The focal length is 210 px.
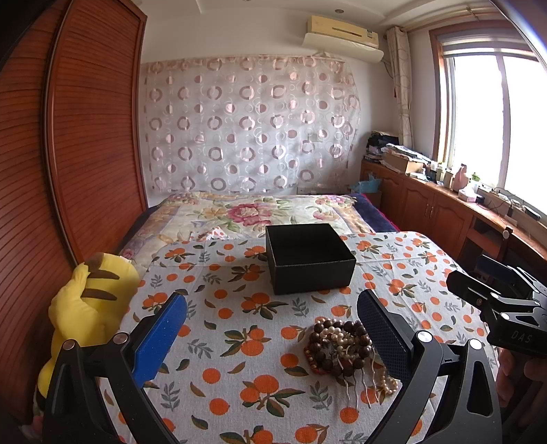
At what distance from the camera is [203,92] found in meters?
1.744

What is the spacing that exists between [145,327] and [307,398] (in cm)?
19.4

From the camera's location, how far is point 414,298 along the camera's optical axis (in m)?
0.290

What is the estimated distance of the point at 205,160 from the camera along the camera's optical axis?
80.58 inches

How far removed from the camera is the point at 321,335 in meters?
0.227

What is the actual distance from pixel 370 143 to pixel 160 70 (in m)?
2.418

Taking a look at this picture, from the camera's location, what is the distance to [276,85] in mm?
1812

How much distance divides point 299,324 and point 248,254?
0.186 m

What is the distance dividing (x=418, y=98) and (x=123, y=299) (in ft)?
8.793

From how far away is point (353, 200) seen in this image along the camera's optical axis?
1.507 m

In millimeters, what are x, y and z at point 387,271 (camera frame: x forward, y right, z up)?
(363, 222, -94)

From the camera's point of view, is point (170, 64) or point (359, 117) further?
point (359, 117)

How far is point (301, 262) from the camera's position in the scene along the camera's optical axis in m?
0.386

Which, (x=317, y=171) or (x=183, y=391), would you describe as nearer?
(x=183, y=391)

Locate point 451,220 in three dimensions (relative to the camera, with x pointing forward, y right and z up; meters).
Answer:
(1.087, 1.224, 0.031)

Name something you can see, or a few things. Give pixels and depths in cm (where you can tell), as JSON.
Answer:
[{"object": "yellow plush toy", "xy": [86, 302]}, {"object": "wooden wardrobe", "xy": [65, 154]}, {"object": "floral bed", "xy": [252, 214], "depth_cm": 125.4}]

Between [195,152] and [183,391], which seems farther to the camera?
[195,152]

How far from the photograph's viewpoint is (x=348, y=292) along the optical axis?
0.318m
